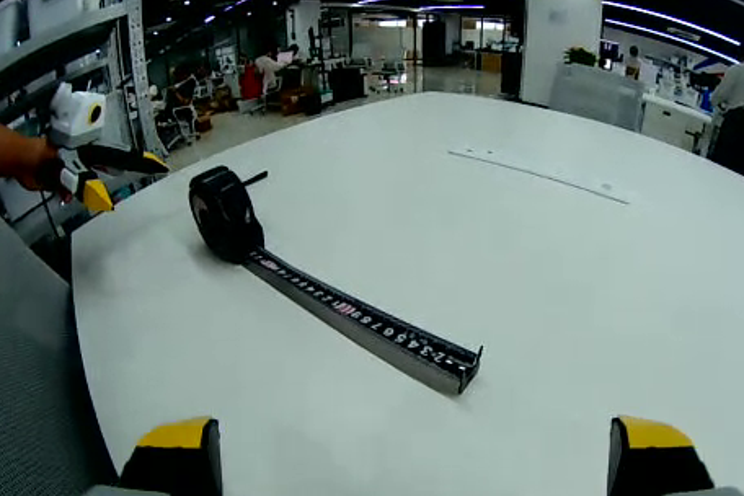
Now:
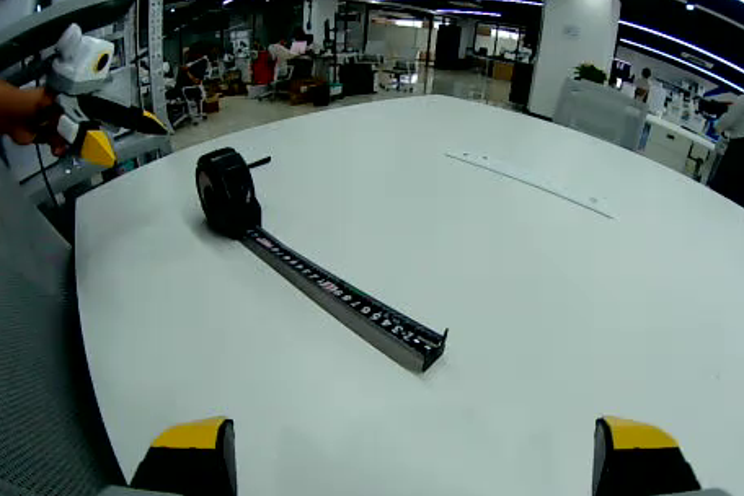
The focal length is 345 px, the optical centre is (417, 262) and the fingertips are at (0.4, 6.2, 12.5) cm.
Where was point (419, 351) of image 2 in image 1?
[454, 373]
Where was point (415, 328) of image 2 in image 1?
[445, 348]
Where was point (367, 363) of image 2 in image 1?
[394, 387]
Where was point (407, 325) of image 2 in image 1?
[436, 345]
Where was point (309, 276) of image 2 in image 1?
[322, 299]
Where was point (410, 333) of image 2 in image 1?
[441, 354]
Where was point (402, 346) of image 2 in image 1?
[434, 369]
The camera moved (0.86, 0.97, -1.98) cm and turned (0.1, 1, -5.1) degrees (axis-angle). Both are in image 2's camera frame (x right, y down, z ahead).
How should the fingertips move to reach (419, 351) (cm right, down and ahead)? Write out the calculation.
Same point in image 1: (454, 373)
Lens distortion: too large to triangulate
Estimated depth ≈ 21.3 cm
Right of the camera = (x − centre x) × depth ÷ focal length = (419 − 417) × 21.3 ÷ 345 = 0.1 cm
Down from the camera = (y − centre y) × depth ÷ focal length = (351 − 262) × 21.3 ÷ 345 = 5.5 cm
From the fingertips = (right, down, depth) − fingertips = (0.1, 5.5, 21.3) − (0.4, 6.2, 12.5) = (-0.3, -0.7, 8.8) cm
Between the fingers? no
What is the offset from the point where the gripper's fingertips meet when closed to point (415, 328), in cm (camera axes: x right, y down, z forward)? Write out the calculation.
Same point in image 1: (445, 348)
Lens distortion: small
Corrected for the turn = (445, 348) rotated by (-0.1, -1, 5.1) degrees = (431, 350)
Parallax in y = 350 − 328 = 22 px
Pixels from centre = 350 − 262 = 88 px
Depth = (focal length × move down − pixels from centre × move ahead) ÷ parallax = (345 × 0.97 − 88 × (-1.98)) ÷ 22 = (334.65 − (-174.24)) ÷ 22 = 508.89 ÷ 22 = 23.1 cm
Right of the camera = (x − centre x) × depth ÷ focal length = (415 − 417) × 23.1 ÷ 345 = -0.1 cm
Down from the camera = (y − centre y) × depth ÷ focal length = (328 − 262) × 23.1 ÷ 345 = 4.4 cm
From the fingertips = (right, down, depth) − fingertips = (-0.1, 4.4, 23.1) − (0.4, 6.2, 12.5) = (-0.5, -1.8, 10.6) cm
Between the fingers? no
